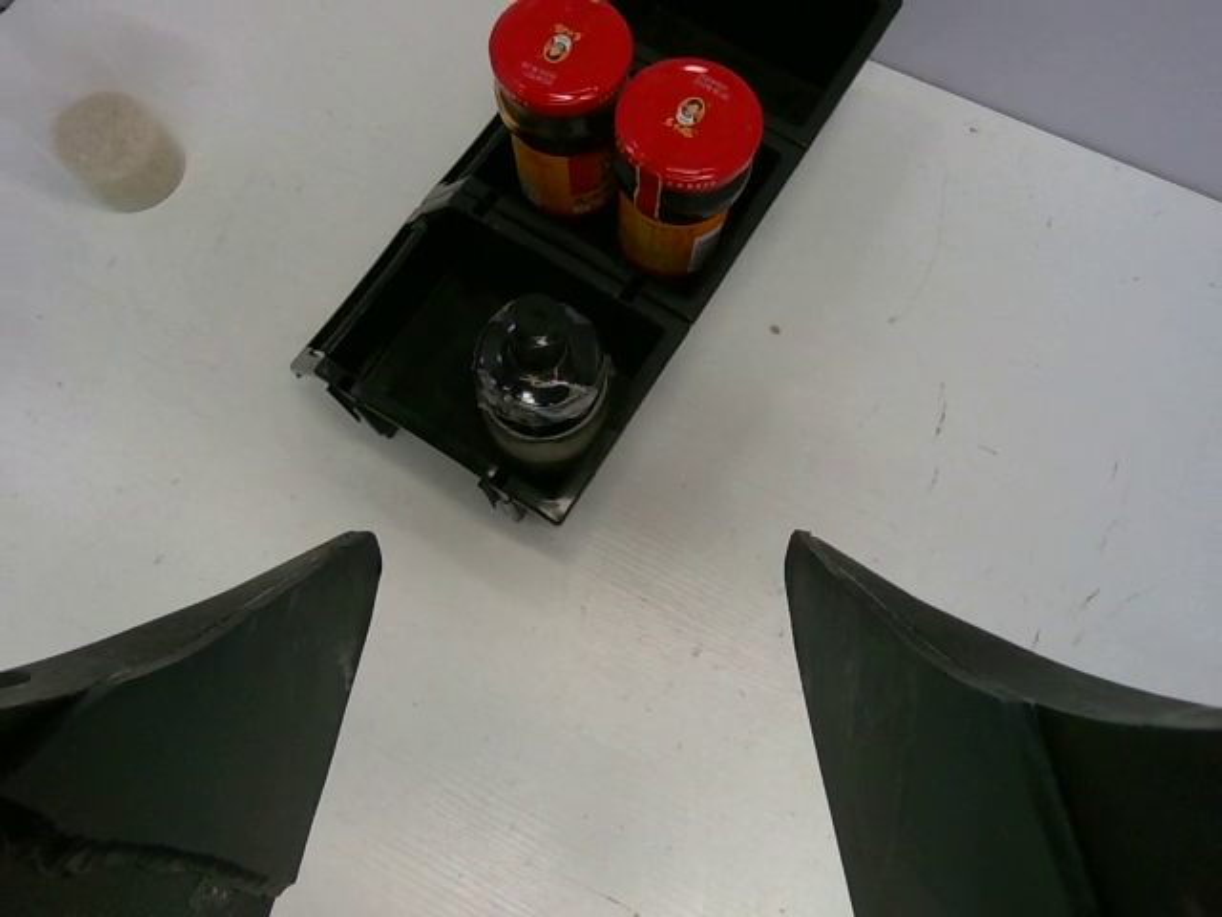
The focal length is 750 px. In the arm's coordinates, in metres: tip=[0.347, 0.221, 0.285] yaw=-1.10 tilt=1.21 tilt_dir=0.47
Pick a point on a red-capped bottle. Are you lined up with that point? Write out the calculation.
Red-capped bottle: at (562, 52)
Spot straight below the gripper: (592, 655)
Offset right in the image ≈ -0.017 m
Offset up in the image ≈ 0.255 m
Image right, in the arm's axes = (cos(yaw), sin(yaw)) = (cos(-1.10), sin(-1.10)) = (0.454, -0.891)
Image up, in the arm's axes = (-sin(yaw), cos(yaw)) = (0.891, 0.454)
Move = offset right · image right + offset up · image up = -0.017 · (0.454, -0.891) + 0.255 · (0.891, 0.454) = (0.219, 0.131) m
New position = tip + move = (0.347, 0.221) + (0.219, 0.131) = (0.566, 0.352) m
Distance to move = √(0.219² + 0.131²) = 0.255 m
Lined up (within 0.02 m)? 0.255 ≥ 0.02, so no
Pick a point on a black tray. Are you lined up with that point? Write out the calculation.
Black tray: at (392, 354)
Spot straight below the gripper: (592, 655)
Offset right in the image ≈ -0.122 m
Offset up in the image ≈ 0.172 m
Image right, in the arm's axes = (cos(yaw), sin(yaw)) = (cos(-1.10), sin(-1.10)) = (0.454, -0.891)
Image up, in the arm's axes = (-sin(yaw), cos(yaw)) = (0.891, 0.454)
Move = offset right · image right + offset up · image up = -0.122 · (0.454, -0.891) + 0.172 · (0.891, 0.454) = (0.098, 0.187) m
New position = tip + move = (0.347, 0.221) + (0.098, 0.187) = (0.445, 0.408) m
Distance to move = √(0.098² + 0.187²) = 0.211 m
Lined up (within 0.02 m)? 0.211 ≥ 0.02, so no
